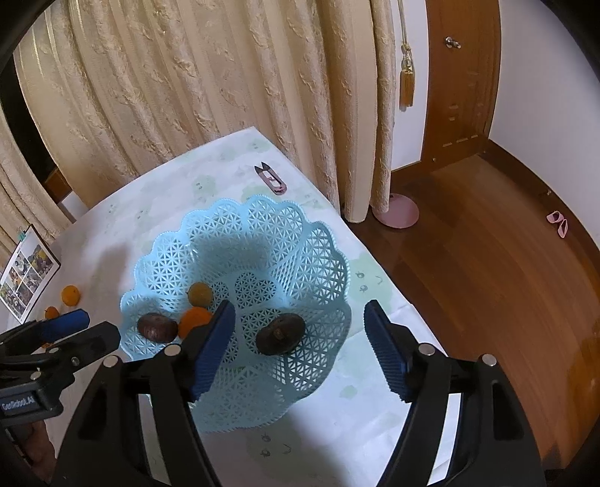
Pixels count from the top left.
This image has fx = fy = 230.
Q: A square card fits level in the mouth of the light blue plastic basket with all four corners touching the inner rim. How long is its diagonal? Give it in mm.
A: 200 millimeters
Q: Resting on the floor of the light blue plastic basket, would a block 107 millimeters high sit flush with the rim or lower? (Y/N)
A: N
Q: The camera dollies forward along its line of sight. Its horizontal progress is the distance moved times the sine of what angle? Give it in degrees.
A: 39 deg
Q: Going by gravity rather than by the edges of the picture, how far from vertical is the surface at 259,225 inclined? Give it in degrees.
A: 39 deg
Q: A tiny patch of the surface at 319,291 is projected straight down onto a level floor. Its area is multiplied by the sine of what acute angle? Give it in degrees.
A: 43 deg
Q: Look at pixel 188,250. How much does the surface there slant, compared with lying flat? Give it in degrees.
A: 49 deg
